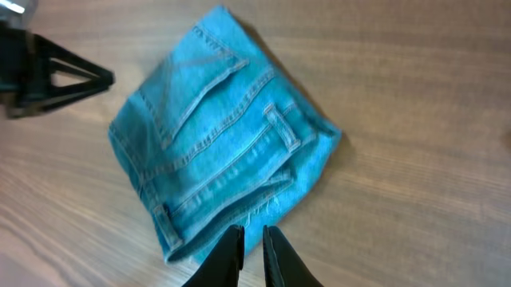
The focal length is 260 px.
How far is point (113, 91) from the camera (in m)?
0.398
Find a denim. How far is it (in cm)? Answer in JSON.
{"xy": [224, 142], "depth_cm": 30.2}
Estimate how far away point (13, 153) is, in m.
0.475
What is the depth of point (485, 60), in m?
0.235
